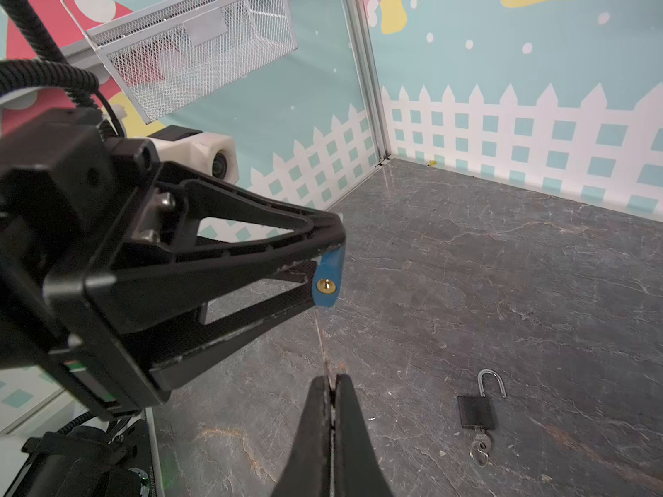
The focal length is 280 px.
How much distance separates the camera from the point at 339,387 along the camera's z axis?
87 mm

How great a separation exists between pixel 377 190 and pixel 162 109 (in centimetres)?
45.1

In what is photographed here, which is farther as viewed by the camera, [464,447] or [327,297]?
[464,447]

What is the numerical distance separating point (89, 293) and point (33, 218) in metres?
0.025

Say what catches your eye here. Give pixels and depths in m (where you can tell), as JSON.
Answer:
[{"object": "thin silver key blade", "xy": [322, 344]}, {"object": "open black padlock", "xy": [475, 411], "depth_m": 0.303}, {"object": "dark grey slate floor", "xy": [545, 280], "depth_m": 0.385}, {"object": "small blue padlock", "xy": [327, 280], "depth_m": 0.113}]

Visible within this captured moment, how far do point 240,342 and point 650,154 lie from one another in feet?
1.914

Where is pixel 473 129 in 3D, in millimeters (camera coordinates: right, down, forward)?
(296, -233, 569)

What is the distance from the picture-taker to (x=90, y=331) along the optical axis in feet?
0.259

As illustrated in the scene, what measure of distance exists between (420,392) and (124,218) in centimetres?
35.3

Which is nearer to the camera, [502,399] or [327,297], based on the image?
[327,297]

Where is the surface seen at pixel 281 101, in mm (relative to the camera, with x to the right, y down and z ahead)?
(-107, -300, 594)

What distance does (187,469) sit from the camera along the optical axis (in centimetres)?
37.2

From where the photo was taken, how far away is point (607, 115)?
0.398m

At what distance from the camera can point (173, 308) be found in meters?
0.085

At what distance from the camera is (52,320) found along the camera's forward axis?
0.264ft

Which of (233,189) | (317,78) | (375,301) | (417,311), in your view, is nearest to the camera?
(233,189)

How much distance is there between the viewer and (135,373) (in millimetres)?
94

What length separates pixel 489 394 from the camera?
1.048 ft
